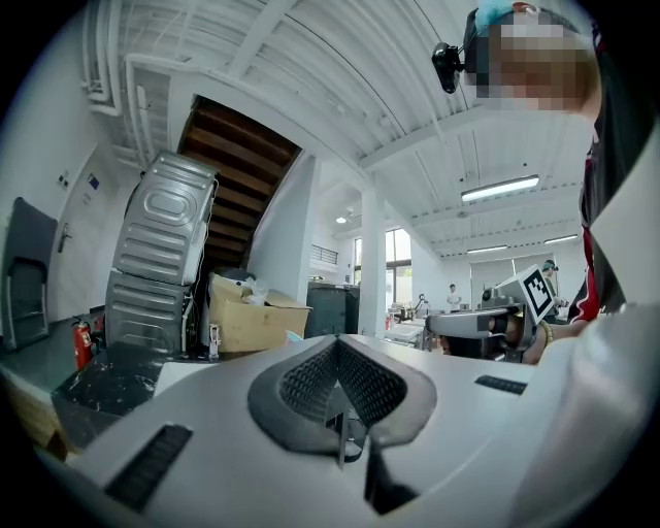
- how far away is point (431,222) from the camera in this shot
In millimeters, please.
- Around 2881 mm
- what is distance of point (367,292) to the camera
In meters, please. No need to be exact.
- Around 1.77 m
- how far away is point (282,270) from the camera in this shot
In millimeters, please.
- Around 1526 mm
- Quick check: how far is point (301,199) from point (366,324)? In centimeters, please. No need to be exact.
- Around 155 cm
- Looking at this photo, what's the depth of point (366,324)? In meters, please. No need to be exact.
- Around 1.68 m
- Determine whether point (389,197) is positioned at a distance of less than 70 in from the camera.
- No
